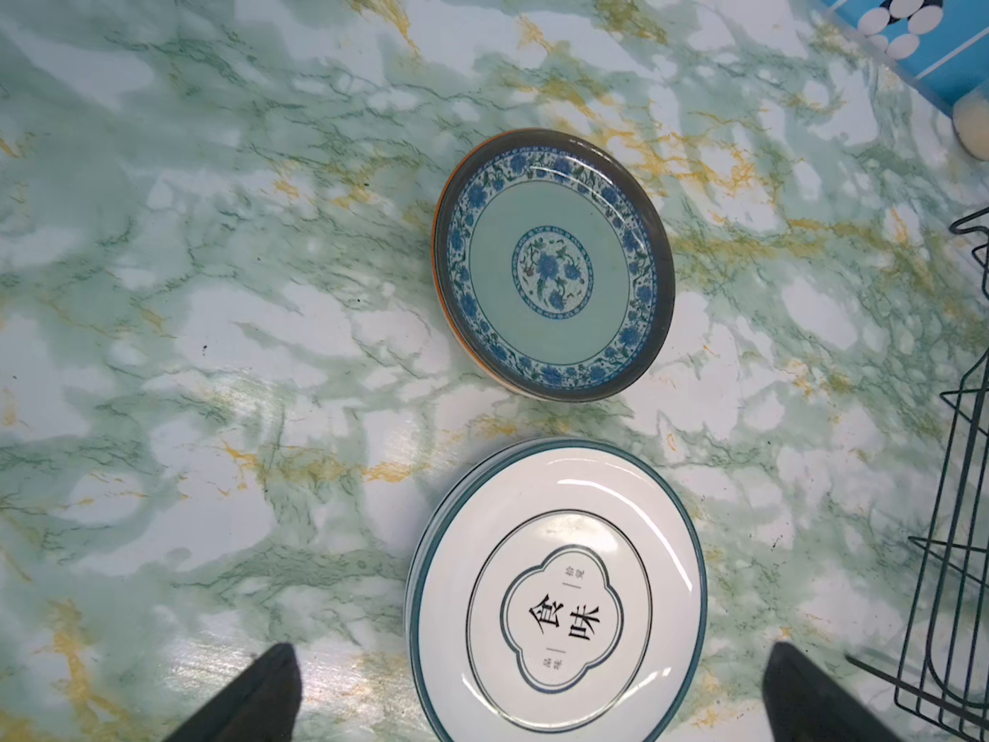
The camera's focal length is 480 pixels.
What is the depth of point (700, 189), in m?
0.361
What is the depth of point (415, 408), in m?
0.286
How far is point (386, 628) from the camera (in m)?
0.275
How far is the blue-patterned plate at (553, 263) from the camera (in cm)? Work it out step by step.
Actual size ≈ 15.1 cm
Opposite edges: (543, 130), (562, 400)
Size in pixels = √((562 − 543)² + (400 − 130)²) = 271 px
Depth = focal length × actual size / size in pixels = 480 × 15.1 / 271 = 26.7 cm
